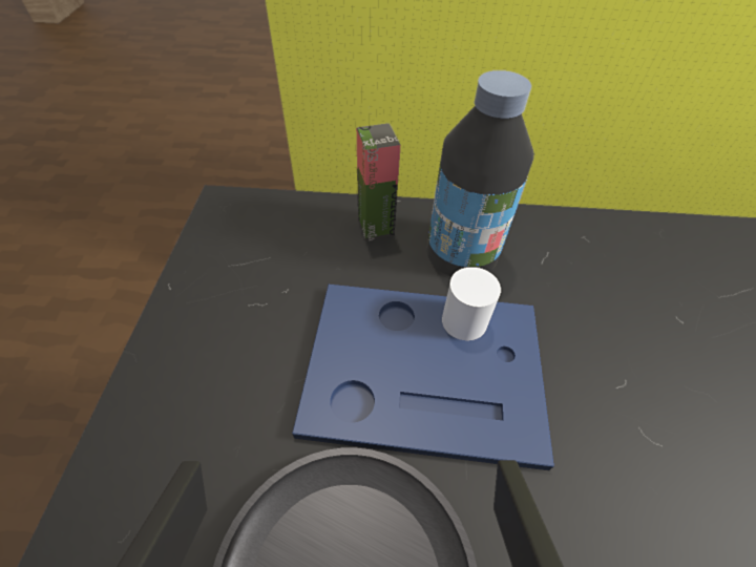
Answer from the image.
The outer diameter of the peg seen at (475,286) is 3.1 centimeters.
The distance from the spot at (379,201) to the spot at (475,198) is 8.2 centimeters.
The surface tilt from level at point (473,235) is 90°.
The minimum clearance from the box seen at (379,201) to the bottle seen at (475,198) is 2.9 centimeters.
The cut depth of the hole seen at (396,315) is 0.7 centimeters.
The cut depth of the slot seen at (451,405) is 0.4 centimeters.
